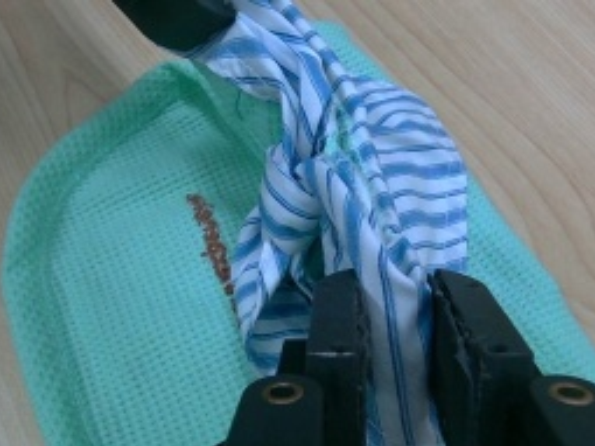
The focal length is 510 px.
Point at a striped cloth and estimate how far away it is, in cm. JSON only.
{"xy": [360, 208], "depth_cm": 9.2}
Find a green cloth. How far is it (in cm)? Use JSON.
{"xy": [136, 377], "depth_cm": 15.0}
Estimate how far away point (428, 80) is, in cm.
20.8
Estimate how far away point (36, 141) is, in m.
0.184
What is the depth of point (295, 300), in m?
0.132
